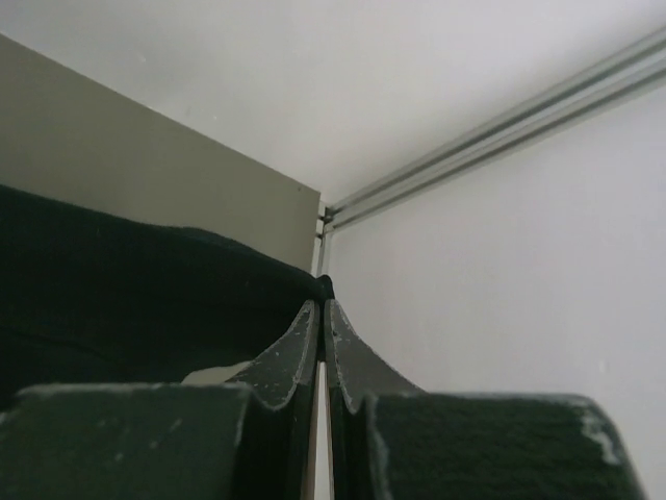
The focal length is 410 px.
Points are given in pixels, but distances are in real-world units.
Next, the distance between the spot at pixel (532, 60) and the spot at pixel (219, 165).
~35.3 cm
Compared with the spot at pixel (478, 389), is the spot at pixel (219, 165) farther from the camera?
Yes
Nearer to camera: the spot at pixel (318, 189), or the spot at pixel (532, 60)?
The spot at pixel (532, 60)
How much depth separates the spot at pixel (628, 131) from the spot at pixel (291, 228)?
~20.3 cm
